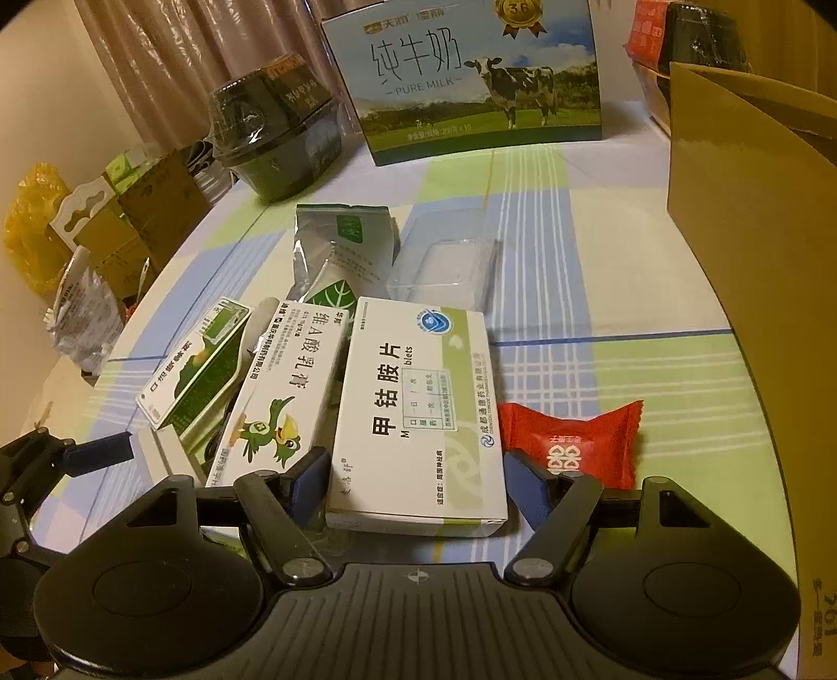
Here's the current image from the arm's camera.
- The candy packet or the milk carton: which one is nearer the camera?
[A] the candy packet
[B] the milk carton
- [A] the candy packet
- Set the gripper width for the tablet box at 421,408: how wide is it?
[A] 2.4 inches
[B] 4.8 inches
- [A] 2.4 inches
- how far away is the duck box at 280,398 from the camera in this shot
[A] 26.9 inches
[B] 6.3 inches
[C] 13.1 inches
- [B] 6.3 inches
